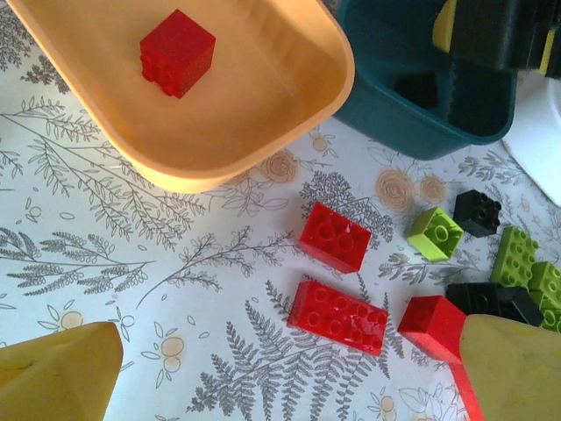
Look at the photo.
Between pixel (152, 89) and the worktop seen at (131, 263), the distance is 122 mm.
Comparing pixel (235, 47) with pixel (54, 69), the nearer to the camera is pixel (54, 69).
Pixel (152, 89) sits 240 mm from the camera.
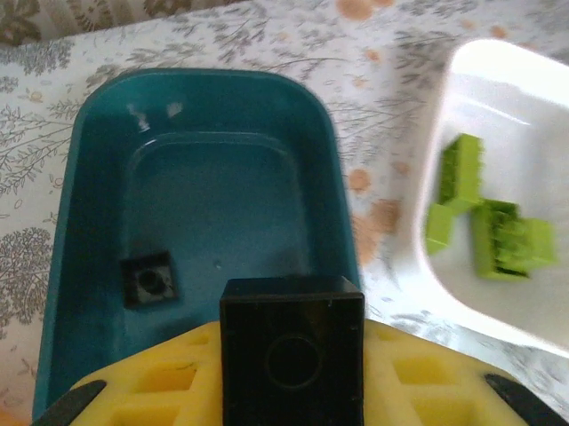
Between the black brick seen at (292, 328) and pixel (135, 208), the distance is 217 mm.
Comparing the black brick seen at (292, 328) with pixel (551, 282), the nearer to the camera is the black brick seen at (292, 328).
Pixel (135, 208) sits 257 mm from the camera.
